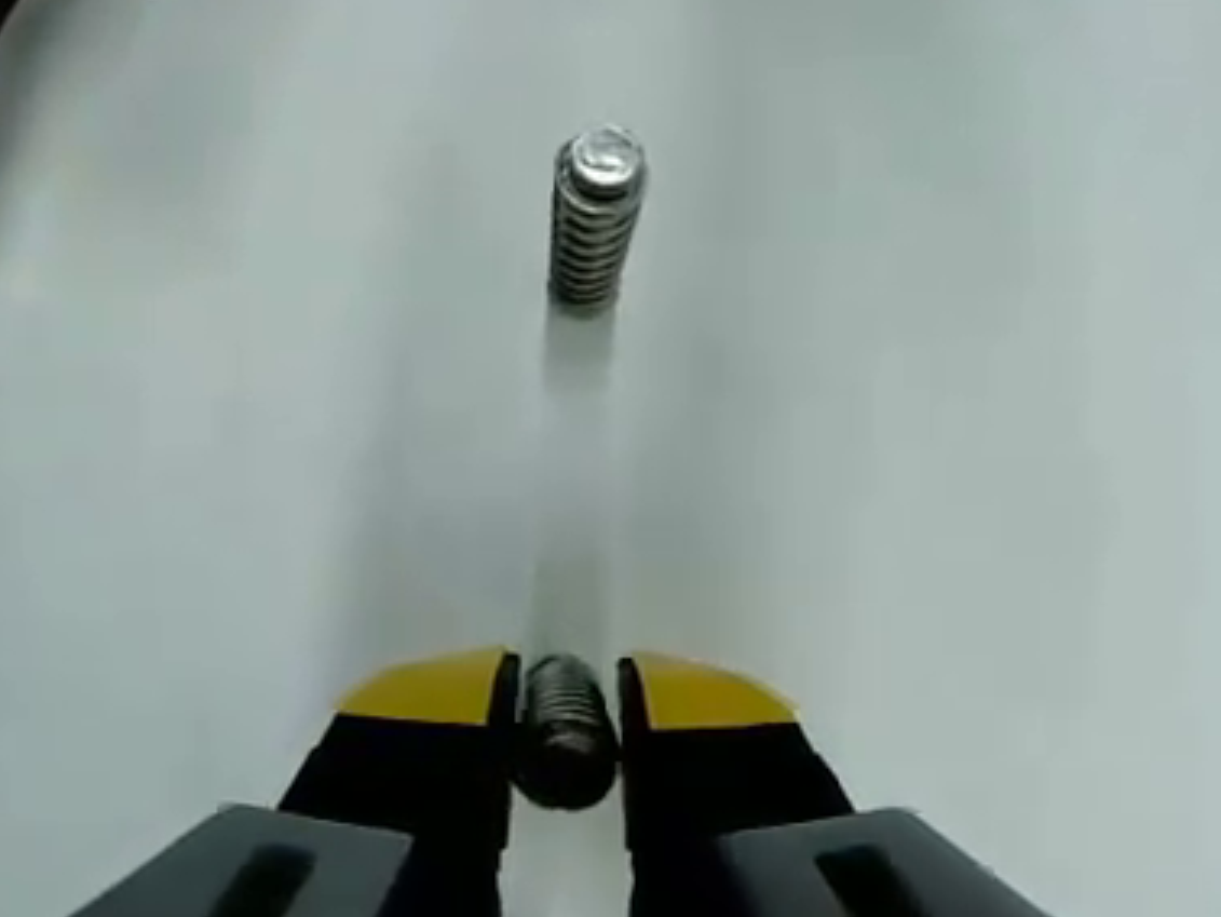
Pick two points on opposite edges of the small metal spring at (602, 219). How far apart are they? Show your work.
Real span ≈ 1.5 cm
Edge pixels: (550, 215), (634, 223)
Span in pixels = sqrt((634 - 550)^2 + (223 - 215)^2) = 84 px
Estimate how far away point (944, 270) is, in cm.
16.7
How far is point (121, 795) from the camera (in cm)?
12.3
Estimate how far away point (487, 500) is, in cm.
14.8
